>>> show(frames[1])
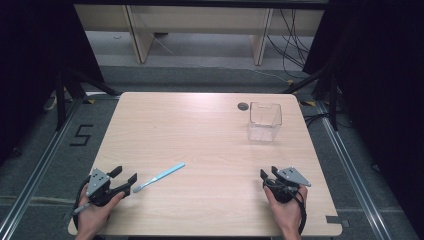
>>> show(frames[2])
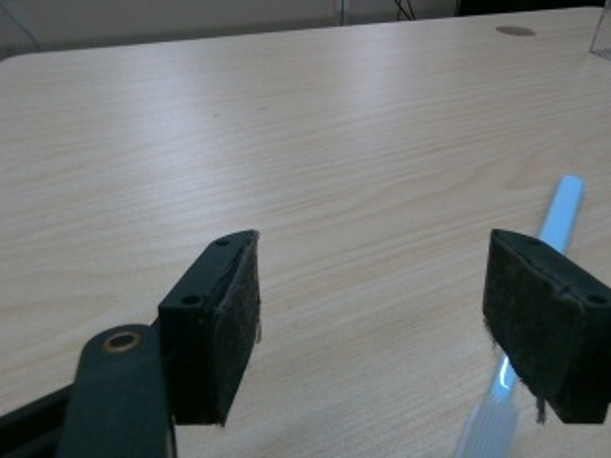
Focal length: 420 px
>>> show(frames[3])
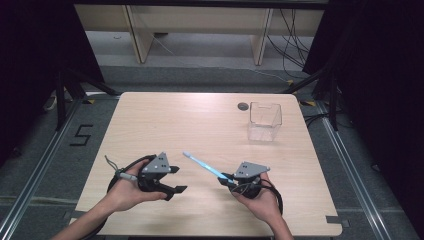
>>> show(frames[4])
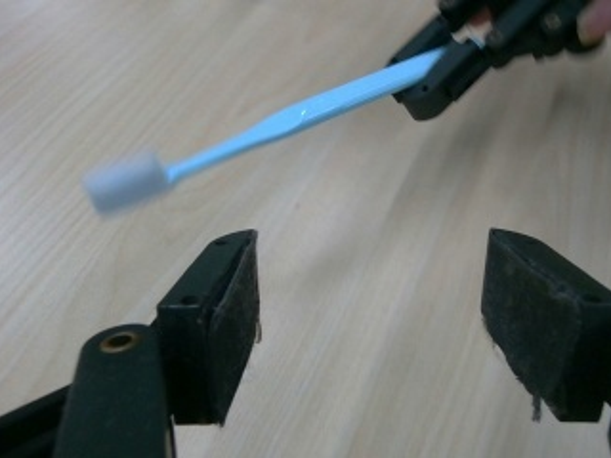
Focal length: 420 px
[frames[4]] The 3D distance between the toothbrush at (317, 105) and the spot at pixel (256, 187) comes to 9.0 centimeters.
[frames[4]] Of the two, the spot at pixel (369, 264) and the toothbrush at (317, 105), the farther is the spot at pixel (369, 264).
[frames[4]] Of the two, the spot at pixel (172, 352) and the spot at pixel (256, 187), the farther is the spot at pixel (256, 187).
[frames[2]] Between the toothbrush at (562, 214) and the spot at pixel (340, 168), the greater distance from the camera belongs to the spot at pixel (340, 168).
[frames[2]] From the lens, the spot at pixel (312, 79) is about 32.6 centimeters away.
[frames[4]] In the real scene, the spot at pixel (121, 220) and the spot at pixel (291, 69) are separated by 15.4 centimeters, point to point.
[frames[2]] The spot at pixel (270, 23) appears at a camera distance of 142.8 centimeters.
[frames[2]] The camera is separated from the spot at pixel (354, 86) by 31.7 centimeters.
